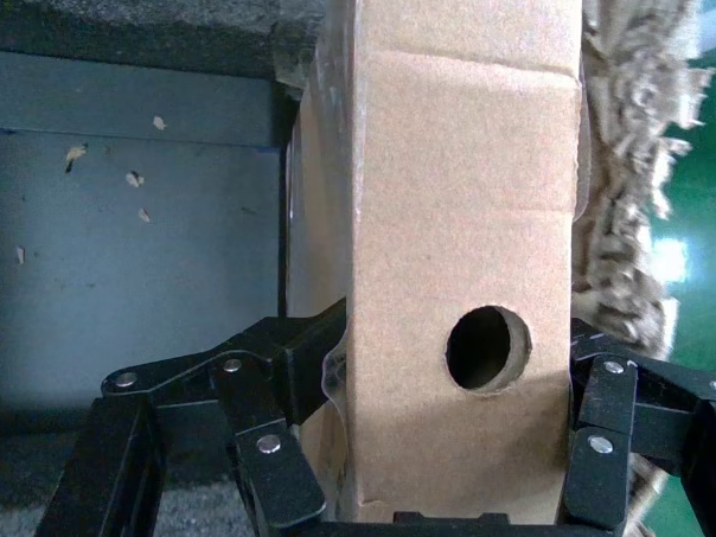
> camera to the surface at x=243, y=240 distance pls
Give it in mm. Use a full sentence.
Measured from the camera, the surface at x=243, y=240 is 350 mm away.
> which is nearer, the surface at x=474, y=219 or the surface at x=64, y=154
Use a full sentence.
Comparing the surface at x=474, y=219 and the surface at x=64, y=154, the smaller distance from the camera belongs to the surface at x=474, y=219.
> the surface at x=504, y=61 vs the surface at x=106, y=217, which is further away
Use a full sentence.
Between the surface at x=504, y=61 and the surface at x=106, y=217, the greater distance from the camera belongs to the surface at x=106, y=217.
